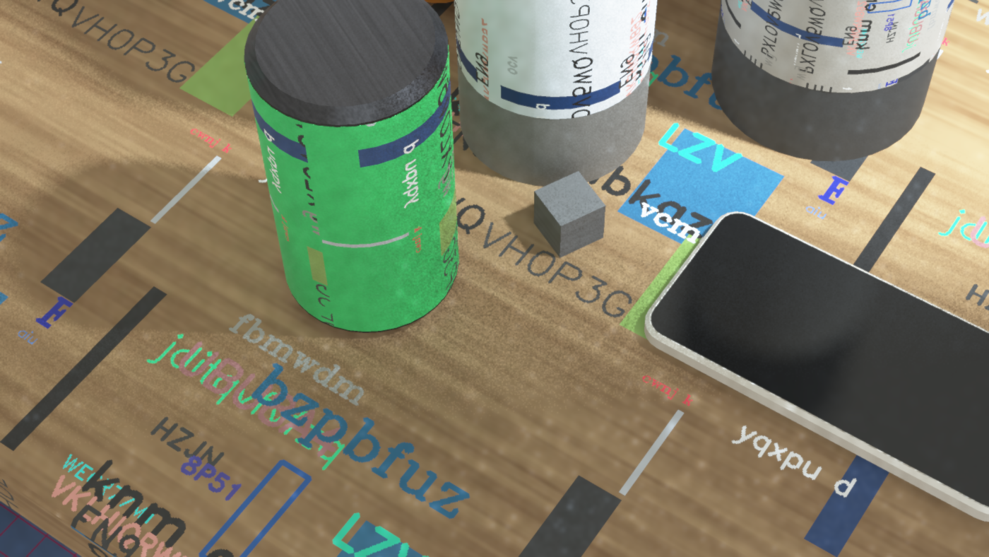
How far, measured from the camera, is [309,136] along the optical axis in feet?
1.688

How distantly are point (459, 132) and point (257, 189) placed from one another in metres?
0.085

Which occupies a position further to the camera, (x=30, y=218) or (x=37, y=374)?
(x=30, y=218)

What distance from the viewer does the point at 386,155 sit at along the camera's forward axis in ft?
1.717

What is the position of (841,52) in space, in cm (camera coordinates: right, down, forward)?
(12.8, -8.3, 60.2)

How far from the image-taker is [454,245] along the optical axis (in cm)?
59.8

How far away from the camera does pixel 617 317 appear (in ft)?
1.991

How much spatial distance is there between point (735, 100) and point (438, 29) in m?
0.170

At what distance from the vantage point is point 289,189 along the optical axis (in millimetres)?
545

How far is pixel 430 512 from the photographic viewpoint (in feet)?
1.836

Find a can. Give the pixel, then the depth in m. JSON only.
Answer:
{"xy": [358, 155], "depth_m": 0.520}

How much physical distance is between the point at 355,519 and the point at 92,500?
0.092 meters

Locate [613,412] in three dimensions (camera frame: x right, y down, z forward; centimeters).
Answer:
(4.2, 4.8, 58.2)

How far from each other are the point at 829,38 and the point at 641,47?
2.70 inches

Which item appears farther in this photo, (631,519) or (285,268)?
(285,268)

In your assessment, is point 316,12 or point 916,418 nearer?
point 316,12

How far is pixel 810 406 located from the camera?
22.57 inches

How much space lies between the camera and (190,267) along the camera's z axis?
623mm
